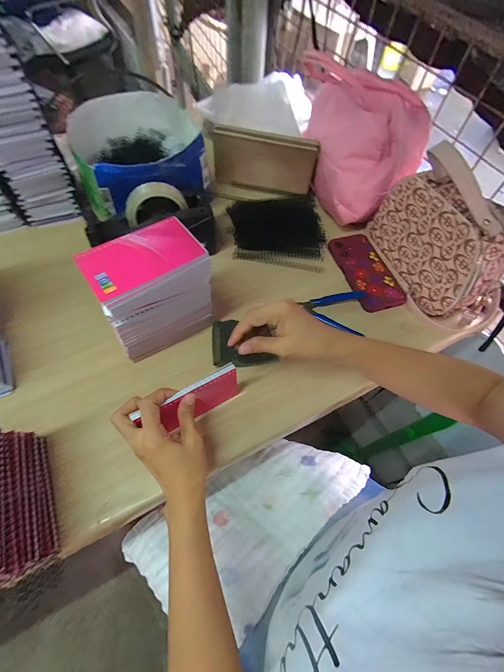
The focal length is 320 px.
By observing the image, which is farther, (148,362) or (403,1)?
(403,1)

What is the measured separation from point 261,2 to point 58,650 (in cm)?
200.4

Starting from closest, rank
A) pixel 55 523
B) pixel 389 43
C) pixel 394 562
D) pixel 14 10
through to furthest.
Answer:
1. pixel 394 562
2. pixel 55 523
3. pixel 389 43
4. pixel 14 10

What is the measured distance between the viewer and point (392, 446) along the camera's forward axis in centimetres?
95.0

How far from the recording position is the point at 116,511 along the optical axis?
37.2cm

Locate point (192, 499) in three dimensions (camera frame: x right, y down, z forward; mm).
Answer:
(-62, 170, 329)

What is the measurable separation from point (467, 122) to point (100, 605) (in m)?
1.55

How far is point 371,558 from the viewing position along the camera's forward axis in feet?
0.74

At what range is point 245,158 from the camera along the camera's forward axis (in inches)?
24.68

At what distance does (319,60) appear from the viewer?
1.536 ft

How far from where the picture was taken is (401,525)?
0.23 meters

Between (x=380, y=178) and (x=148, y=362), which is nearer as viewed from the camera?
(x=148, y=362)

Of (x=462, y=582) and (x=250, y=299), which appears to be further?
(x=250, y=299)

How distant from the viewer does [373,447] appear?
102.4 cm

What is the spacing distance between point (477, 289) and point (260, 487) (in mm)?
476

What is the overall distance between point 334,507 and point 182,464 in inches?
11.68

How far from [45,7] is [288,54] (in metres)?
2.09

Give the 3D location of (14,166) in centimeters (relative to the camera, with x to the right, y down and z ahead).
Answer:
(-38.0, -27.2, 50.4)

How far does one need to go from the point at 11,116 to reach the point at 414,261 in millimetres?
654

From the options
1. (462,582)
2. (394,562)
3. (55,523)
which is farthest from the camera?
(55,523)

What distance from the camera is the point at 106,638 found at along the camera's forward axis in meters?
0.98

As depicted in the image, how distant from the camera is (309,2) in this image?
696mm

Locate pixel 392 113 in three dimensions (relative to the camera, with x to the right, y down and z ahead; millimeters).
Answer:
(225, -356, 505)
